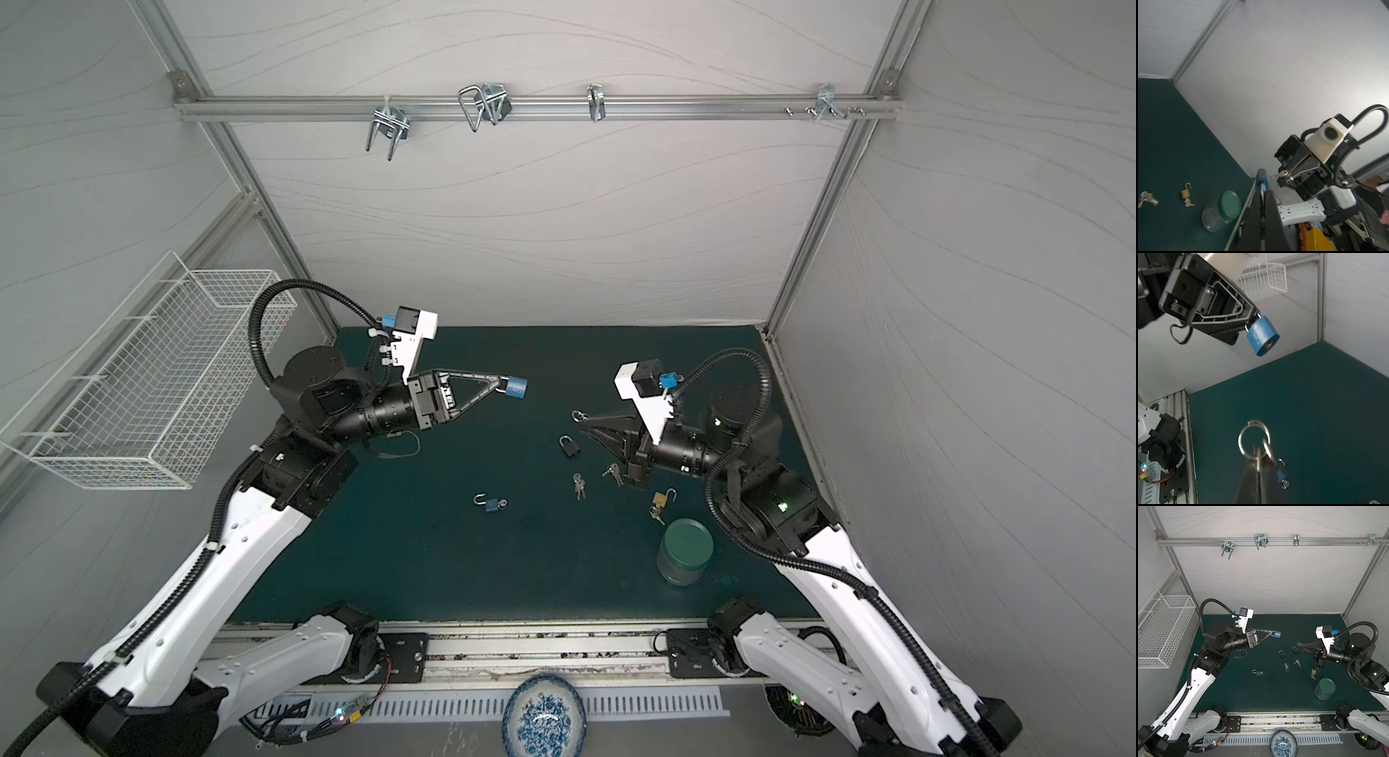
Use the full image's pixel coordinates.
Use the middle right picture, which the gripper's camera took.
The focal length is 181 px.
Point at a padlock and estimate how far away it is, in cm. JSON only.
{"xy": [1262, 337], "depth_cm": 15.1}
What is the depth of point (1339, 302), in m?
0.79
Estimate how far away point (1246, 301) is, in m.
0.17
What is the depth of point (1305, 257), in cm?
75.7
